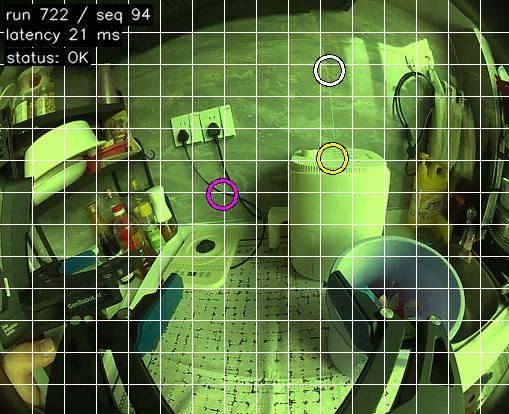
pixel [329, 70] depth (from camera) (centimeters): 37.1
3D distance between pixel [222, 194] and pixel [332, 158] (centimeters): 33.9
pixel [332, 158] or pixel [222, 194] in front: pixel [332, 158]
